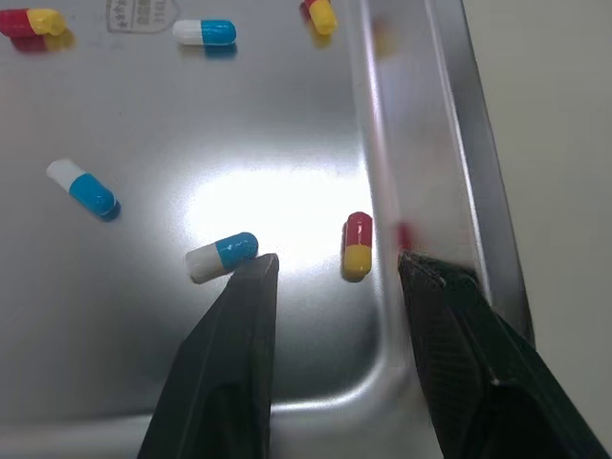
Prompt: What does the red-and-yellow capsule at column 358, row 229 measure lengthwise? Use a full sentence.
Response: The longest measurement of the red-and-yellow capsule at column 358, row 229 is around 2.0 cm.

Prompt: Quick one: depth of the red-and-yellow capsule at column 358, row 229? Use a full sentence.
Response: The estimated depth of the red-and-yellow capsule at column 358, row 229 from the camera is 11.2 cm.

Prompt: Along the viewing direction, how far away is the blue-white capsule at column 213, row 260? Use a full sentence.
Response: The blue-white capsule at column 213, row 260 sits 10.7 cm from the camera.

